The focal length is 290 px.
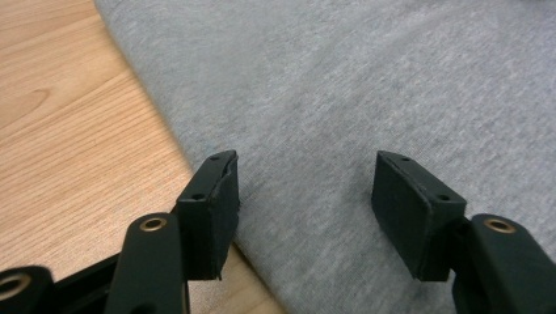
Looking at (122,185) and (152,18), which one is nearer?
(122,185)

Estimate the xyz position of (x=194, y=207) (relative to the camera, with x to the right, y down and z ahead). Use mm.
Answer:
(-19, 12, 66)

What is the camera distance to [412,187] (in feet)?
0.237

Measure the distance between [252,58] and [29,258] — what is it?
0.388ft

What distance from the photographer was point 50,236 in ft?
0.343

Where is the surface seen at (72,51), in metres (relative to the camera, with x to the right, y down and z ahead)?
(-0.116, -0.060, 0.159)

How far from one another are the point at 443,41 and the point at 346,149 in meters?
0.086

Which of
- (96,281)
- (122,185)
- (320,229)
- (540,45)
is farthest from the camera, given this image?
(540,45)

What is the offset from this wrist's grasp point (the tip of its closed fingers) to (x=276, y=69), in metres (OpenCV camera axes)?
(-0.011, -0.047, 0.015)

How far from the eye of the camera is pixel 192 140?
0.107 m

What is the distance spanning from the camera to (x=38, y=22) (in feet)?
0.569

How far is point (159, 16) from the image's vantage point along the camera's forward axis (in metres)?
0.154

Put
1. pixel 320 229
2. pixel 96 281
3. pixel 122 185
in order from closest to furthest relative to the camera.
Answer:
pixel 96 281 < pixel 320 229 < pixel 122 185

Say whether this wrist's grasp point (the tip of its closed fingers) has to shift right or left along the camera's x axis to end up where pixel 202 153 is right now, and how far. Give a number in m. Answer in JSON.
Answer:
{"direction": "left", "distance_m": 0.037}

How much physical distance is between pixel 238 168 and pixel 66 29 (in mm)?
156

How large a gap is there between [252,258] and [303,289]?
17mm

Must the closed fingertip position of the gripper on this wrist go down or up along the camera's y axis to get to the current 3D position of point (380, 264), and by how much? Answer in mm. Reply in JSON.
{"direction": "down", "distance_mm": 24}

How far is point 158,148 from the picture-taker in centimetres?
12.4

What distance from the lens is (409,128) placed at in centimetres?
10.5

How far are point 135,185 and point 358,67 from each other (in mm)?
107

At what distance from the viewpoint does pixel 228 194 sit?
81 millimetres

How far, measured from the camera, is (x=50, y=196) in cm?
11.2

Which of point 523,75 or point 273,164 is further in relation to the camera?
point 523,75

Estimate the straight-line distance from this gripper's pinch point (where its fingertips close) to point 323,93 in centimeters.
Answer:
3.5

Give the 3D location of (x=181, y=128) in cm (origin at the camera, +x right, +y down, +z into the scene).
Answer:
(-3.8, -1.1, 11.2)

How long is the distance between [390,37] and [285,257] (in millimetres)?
118
